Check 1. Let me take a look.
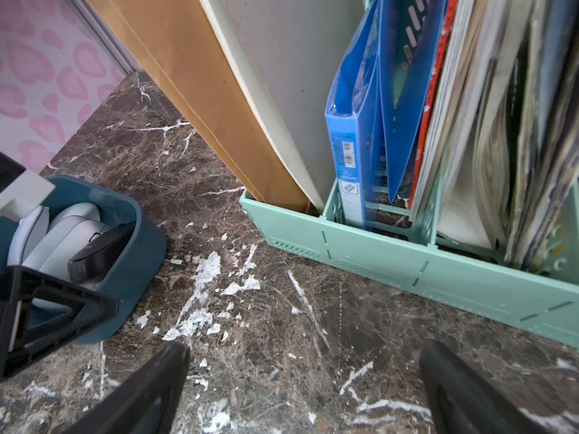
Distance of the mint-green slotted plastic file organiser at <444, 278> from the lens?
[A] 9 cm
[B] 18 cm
[B]
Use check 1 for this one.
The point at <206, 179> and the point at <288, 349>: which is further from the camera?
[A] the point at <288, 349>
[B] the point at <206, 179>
[B]
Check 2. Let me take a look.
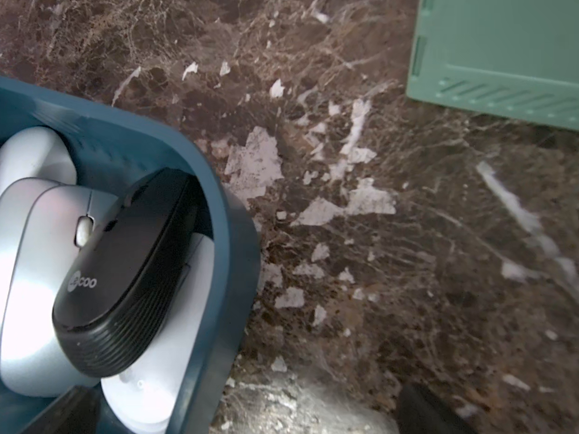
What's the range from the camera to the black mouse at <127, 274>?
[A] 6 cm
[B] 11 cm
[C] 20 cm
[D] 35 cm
[B]
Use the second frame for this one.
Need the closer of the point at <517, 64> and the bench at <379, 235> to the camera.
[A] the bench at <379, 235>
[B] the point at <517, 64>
[B]
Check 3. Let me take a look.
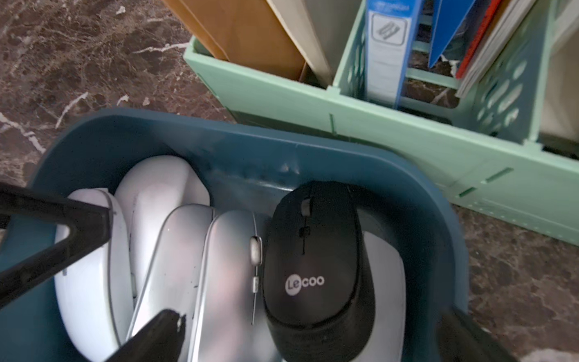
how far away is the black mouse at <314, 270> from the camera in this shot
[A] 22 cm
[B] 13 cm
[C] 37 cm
[B]
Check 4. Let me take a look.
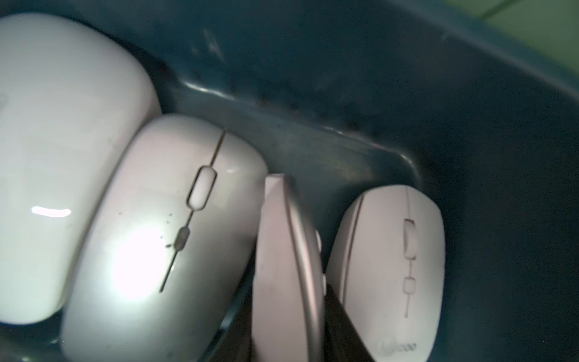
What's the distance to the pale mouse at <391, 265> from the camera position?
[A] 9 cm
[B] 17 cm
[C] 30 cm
[A]
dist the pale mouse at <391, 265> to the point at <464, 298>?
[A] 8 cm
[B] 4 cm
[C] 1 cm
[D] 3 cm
[B]
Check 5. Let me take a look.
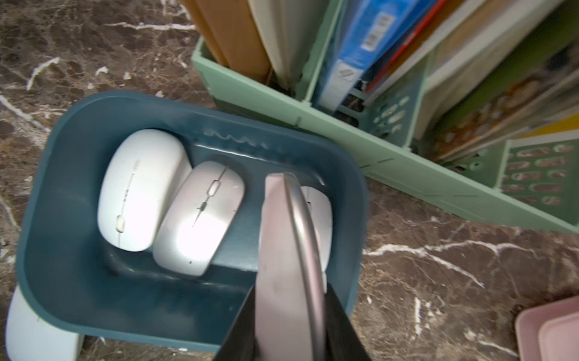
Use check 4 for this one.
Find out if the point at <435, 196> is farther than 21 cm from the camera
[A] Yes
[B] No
[B]
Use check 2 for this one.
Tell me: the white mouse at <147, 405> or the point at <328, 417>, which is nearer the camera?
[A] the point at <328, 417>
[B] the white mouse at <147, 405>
[B]
